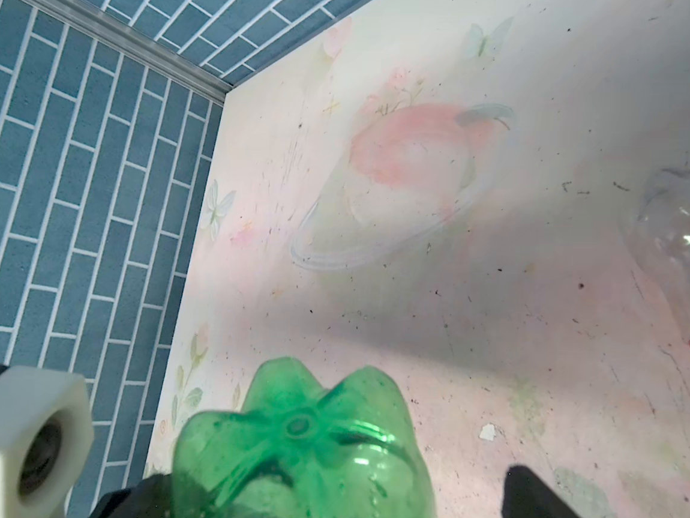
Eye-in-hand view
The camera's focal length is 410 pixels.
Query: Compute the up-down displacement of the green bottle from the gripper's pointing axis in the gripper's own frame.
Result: up by 0.5 in
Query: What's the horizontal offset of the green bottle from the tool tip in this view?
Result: left by 0.2 in
